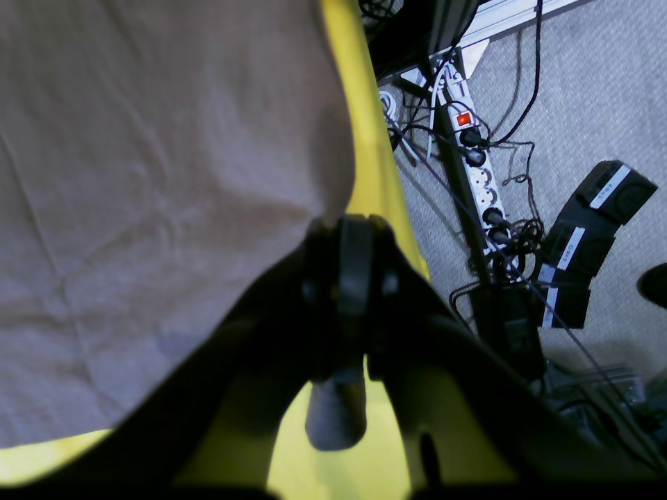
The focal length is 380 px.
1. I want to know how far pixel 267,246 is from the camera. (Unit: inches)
Roughly 6.9 in from the viewpoint.
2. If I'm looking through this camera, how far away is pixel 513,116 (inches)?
32.6 in or so.
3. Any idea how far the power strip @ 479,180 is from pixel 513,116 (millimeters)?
Estimated: 171 mm.
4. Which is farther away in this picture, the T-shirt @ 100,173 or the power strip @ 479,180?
The power strip is the farther one.
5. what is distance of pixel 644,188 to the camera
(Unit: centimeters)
About 78.7 cm.
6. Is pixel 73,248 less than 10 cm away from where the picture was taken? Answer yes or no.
no
